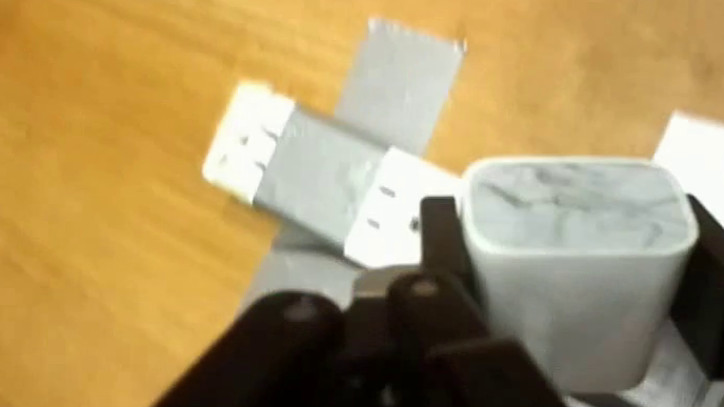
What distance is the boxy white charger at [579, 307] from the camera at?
It's roughly 14.7 centimetres from the lens.
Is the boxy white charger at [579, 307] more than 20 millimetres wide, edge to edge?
yes
